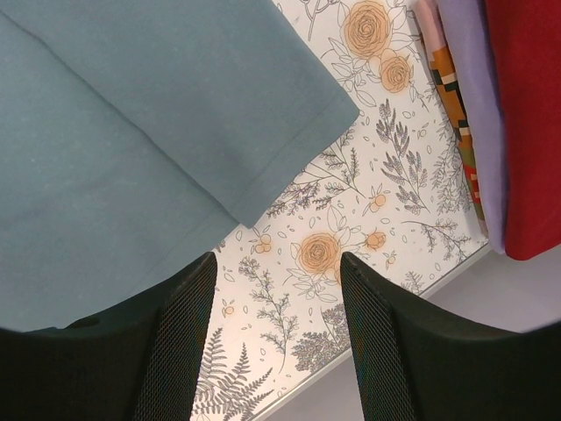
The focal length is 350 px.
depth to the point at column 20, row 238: 0.239 m
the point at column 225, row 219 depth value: 0.273 m
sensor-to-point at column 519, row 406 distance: 0.042 m
